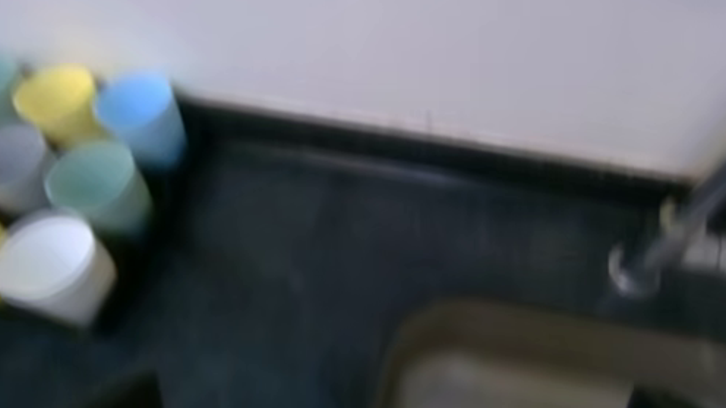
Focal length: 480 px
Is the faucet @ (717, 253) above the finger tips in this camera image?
Yes.
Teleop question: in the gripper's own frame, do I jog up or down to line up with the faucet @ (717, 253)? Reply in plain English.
For pointing at the faucet @ (717, 253), the required vertical shift in the gripper's own frame is down.
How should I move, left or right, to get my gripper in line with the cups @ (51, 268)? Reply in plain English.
For alignment with the cups @ (51, 268), the direction of travel is left.
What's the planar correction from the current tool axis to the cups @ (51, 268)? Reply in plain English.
To line the gripper up with the cups @ (51, 268) in its own frame, it should move 10.8 in left and 4.9 in down.
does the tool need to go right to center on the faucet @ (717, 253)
yes
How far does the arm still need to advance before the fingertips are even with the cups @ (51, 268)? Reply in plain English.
Ignoring sideways offset, the cups @ (51, 268) are ahead of the fingertips along the approach axis by 9.4 in.
